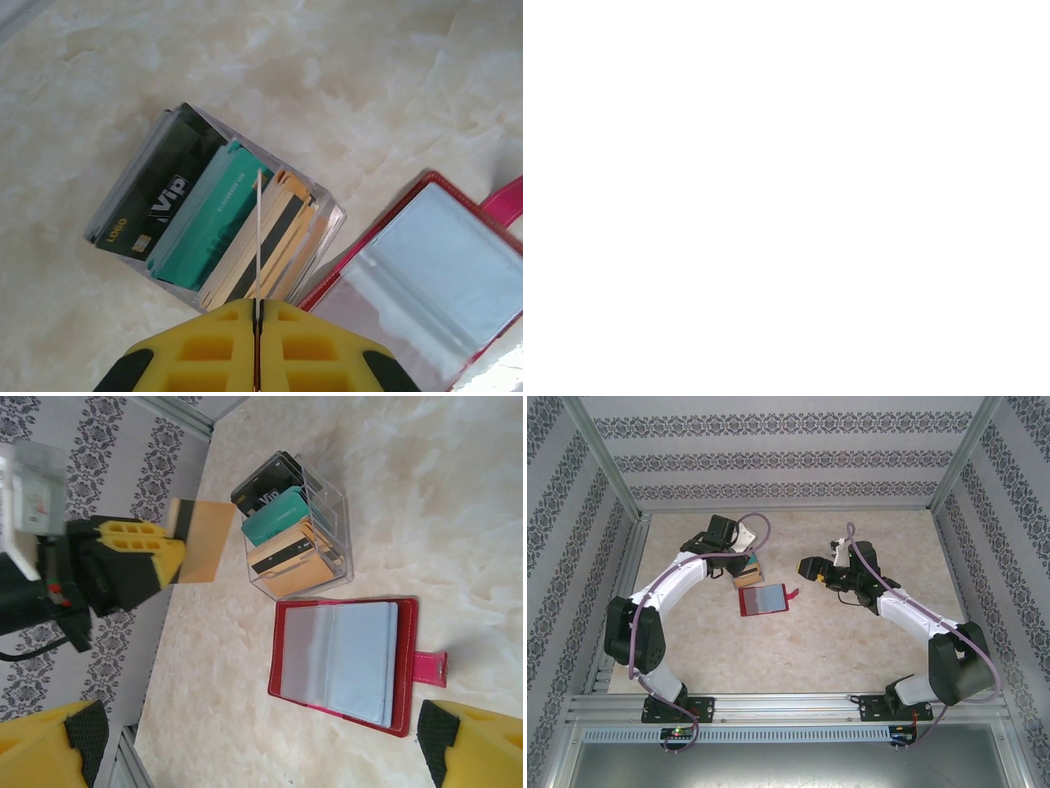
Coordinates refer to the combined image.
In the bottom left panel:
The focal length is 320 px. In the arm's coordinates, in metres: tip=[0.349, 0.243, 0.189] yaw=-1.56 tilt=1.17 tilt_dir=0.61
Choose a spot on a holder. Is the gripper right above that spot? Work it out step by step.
Holder: pixel (340, 531)
Where the gripper would land: (496, 725)
Gap right in the picture ≈ -0.083 m
Gap up in the picture ≈ 0.179 m
Picture right, in the arm's axes = (cos(yaw), sin(yaw)) = (cos(-1.56), sin(-1.56)) = (0.011, -1.000)
Picture up, in the arm's axes = (-sin(yaw), cos(yaw)) = (1.000, 0.011)
Move = gap right × picture right + gap up × picture up = -0.083 × (0.011, -1.000) + 0.179 × (1.000, 0.011) = (0.178, 0.085) m
Goal = tip + move = (0.349, 0.243) + (0.178, 0.085) = (0.527, 0.328) m
Length of the move = √(0.178² + 0.085²) = 0.197 m
Lined up (within 0.02 m)? 0.197 ≥ 0.02, so no
